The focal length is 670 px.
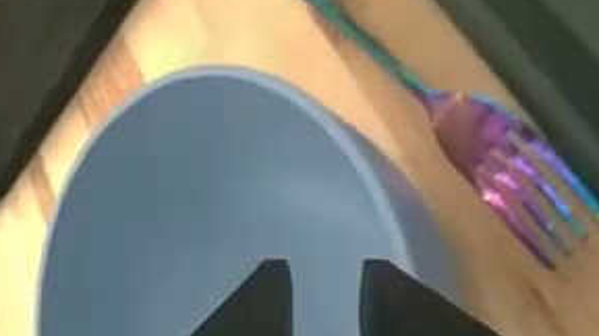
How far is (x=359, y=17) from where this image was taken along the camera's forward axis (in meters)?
0.25

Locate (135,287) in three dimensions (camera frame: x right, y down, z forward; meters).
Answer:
(-0.061, 0.044, 0.242)

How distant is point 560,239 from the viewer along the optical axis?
0.635 feet

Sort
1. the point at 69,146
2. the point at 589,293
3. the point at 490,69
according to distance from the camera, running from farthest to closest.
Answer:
1. the point at 69,146
2. the point at 490,69
3. the point at 589,293

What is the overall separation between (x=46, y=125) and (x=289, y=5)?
180 mm

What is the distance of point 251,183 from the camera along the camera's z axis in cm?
23.2

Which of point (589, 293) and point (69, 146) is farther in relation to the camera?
point (69, 146)

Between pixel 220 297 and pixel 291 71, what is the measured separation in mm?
94

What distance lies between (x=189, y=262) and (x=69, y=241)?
1.77 inches

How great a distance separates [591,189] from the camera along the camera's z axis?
0.18 m

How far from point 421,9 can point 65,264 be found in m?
0.15

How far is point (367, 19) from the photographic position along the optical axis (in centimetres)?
24.8

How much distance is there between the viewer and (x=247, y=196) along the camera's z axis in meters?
0.24

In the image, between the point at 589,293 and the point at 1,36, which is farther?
the point at 1,36

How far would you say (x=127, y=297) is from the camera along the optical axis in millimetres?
241

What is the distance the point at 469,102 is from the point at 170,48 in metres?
0.16

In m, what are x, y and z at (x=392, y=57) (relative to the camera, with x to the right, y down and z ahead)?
(0.033, -0.039, 0.237)

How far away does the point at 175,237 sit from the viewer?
24.4cm

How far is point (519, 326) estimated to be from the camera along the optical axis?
7.79 inches

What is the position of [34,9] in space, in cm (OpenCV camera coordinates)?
(-15.8, -9.4, 38.6)

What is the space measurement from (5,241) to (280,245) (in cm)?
23.6

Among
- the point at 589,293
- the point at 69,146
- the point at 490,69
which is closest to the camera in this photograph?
the point at 589,293
